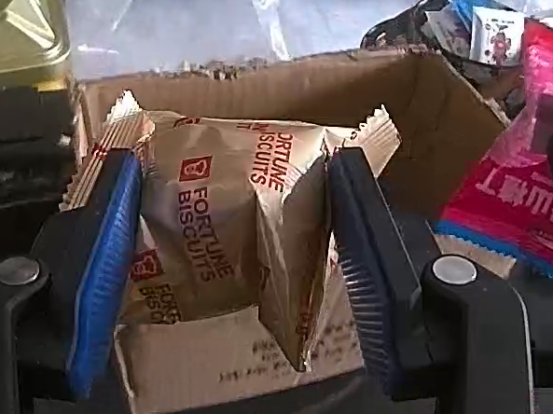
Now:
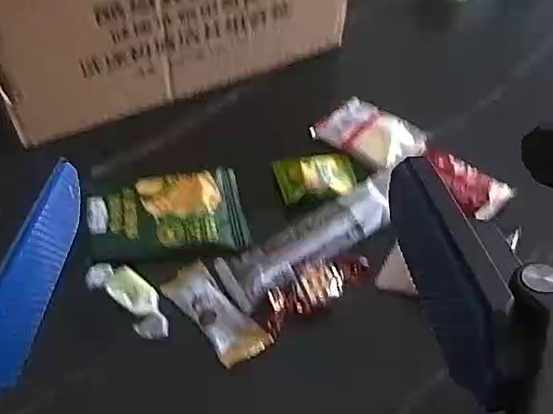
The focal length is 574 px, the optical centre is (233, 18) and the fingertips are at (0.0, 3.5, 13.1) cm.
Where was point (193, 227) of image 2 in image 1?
out of view
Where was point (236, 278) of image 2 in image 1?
out of view
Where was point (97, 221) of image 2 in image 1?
out of view
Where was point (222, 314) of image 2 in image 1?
out of view
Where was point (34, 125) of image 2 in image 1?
[151, 406]
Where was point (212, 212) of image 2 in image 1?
out of view
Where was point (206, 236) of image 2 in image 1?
out of view
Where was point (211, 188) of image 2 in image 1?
out of view
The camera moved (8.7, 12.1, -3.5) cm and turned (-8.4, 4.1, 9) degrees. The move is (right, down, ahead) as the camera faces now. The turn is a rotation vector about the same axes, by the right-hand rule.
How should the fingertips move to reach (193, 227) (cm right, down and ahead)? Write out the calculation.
In image 1: out of view, so can't triangulate
Estimated depth: about 29.1 cm
Right of the camera: about -2.2 cm
Down from the camera: about 11.1 cm
Offset = (right, down, depth) - fingertips = (-2.2, 11.1, 29.1) - (0.0, 3.5, 13.1) = (-2.2, 7.6, 16.0) cm
Between the fingers? no
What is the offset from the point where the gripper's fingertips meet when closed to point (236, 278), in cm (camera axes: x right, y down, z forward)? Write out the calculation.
In image 1: out of view, so can't triangulate
Estimated depth: about 26.7 cm
Right of the camera: about 0.1 cm
Down from the camera: about 13.0 cm
Offset = (right, down, depth) - fingertips = (0.1, 13.0, 26.7) - (0.0, 3.5, 13.1) = (0.1, 9.5, 13.6) cm
Between the fingers? no
